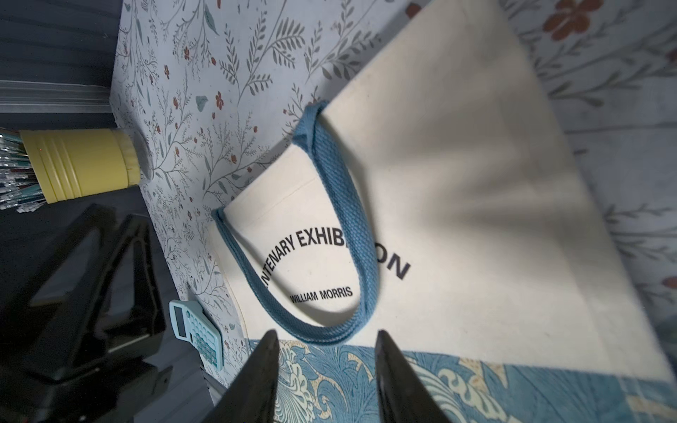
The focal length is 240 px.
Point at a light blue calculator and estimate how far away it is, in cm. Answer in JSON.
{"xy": [194, 329], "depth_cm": 51.2}
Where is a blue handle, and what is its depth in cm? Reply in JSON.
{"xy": [311, 138], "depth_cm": 14.8}
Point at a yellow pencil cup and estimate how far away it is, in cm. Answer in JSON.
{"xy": [83, 162], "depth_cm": 39.7}
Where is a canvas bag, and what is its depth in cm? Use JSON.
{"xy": [506, 284], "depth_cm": 12.2}
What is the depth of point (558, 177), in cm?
10.1
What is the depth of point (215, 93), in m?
0.264
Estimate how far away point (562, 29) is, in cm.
9.2
